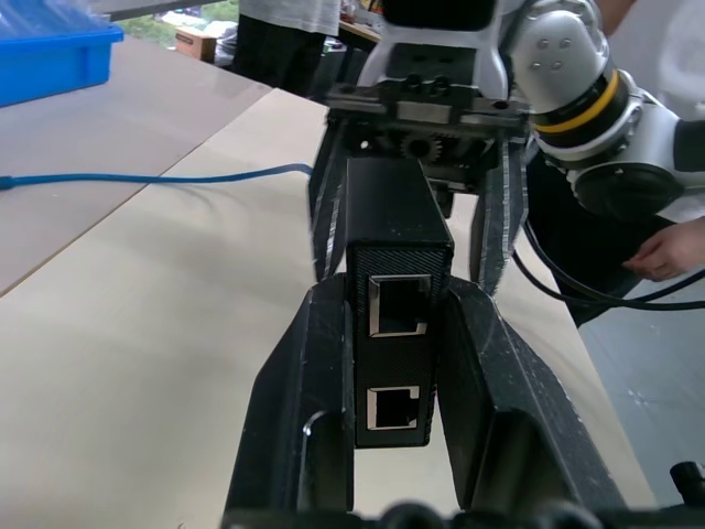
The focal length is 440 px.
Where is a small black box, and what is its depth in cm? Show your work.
Pixel: (400, 241)
Edge pixels: (350, 303), (440, 303)
Apparent span = 440 - 350 = 90 px
Real span ≈ 1.7 cm
Distance from the camera = focal length * real span / apparent span = 440 * 1.7 / 90 = 8.3 cm
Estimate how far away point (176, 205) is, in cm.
35.6
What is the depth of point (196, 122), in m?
0.499
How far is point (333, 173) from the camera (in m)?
0.152
